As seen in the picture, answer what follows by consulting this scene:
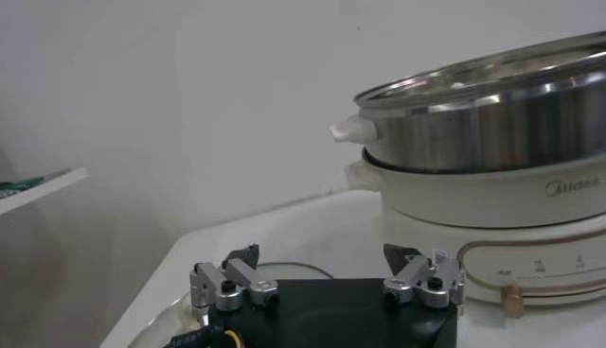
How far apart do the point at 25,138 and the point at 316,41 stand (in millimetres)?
651

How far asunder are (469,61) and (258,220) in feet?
1.593

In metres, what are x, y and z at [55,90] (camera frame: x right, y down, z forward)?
(-0.515, -0.178, 0.632)

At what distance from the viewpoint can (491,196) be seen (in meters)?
0.260

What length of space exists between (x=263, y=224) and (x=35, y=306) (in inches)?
25.56

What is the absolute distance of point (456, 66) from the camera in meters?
0.461

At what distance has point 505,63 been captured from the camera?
0.432 meters

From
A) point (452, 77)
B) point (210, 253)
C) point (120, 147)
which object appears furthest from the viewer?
point (120, 147)

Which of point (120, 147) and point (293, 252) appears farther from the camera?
point (120, 147)

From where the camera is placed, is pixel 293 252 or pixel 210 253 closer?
pixel 293 252

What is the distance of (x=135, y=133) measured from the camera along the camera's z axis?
2.167 ft

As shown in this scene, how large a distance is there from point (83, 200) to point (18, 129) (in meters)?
0.192

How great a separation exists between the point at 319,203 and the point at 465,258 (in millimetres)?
401

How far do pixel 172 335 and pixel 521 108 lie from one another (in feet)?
1.445

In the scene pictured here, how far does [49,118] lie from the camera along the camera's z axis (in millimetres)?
648

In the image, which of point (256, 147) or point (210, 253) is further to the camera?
point (256, 147)

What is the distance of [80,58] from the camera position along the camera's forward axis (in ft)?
2.020

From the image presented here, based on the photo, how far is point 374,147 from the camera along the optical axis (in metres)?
0.347

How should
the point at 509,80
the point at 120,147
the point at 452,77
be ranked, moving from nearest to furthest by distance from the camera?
the point at 509,80, the point at 452,77, the point at 120,147

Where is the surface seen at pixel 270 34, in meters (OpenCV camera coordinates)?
(-0.070, -0.280, 0.610)

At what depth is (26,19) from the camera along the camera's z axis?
1.951 ft

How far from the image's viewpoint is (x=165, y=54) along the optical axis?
2.023 feet

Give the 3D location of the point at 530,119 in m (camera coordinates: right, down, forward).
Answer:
(0.166, -0.042, 0.228)
